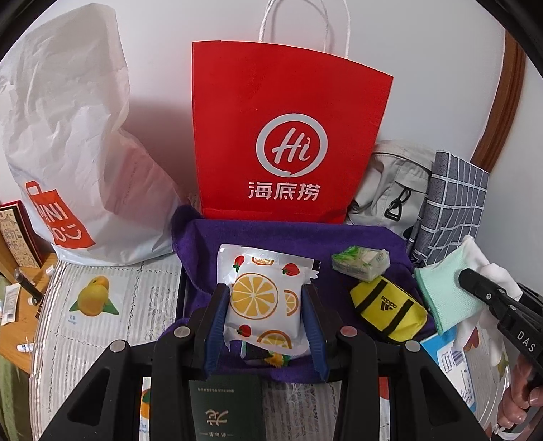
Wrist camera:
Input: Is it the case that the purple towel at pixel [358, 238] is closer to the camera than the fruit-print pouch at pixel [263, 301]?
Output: No
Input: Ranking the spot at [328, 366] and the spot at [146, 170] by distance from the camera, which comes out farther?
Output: The spot at [146, 170] is the farther one.
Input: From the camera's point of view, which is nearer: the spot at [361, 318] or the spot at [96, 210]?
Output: Pretty sure it's the spot at [96, 210].
